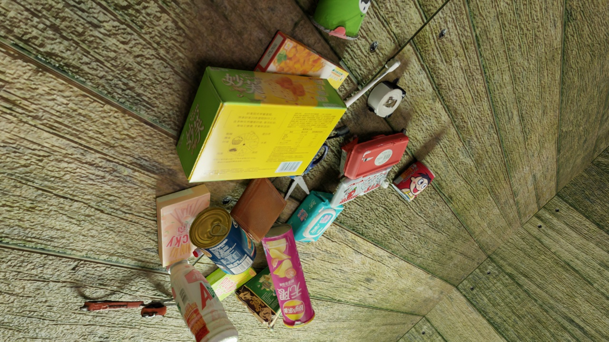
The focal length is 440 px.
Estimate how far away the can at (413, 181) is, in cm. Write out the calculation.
Edge pixels: (399, 193), (428, 167)
Actual span across the view ≈ 10.0 cm
Apparent span = √((428 - 399)² + (193 - 167)²) = 39 px
Distance = focal length · actual span / apparent span = 440 · 10.0 / 39 = 112.8 cm
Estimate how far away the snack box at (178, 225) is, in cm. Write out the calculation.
Edge pixels: (203, 184), (163, 267)
Actual span across the view ≈ 15.7 cm
Apparent span = √((203 - 163)² + (267 - 184)²) = 92 px
Distance = focal length · actual span / apparent span = 440 · 15.7 / 92 = 75.1 cm
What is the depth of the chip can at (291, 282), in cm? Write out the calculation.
Edge pixels: (274, 225), (301, 326)
Actual span across the view ≈ 22.0 cm
Apparent span = √((301 - 274)² + (326 - 225)²) = 105 px
Distance = focal length · actual span / apparent span = 440 · 22.0 / 105 = 92.2 cm
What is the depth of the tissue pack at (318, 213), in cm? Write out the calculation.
Edge pixels: (332, 194), (295, 239)
Actual span across the view ≈ 13.0 cm
Apparent span = √((332 - 295)² + (239 - 194)²) = 58 px
Distance = focal length · actual span / apparent span = 440 · 13.0 / 58 = 98.6 cm
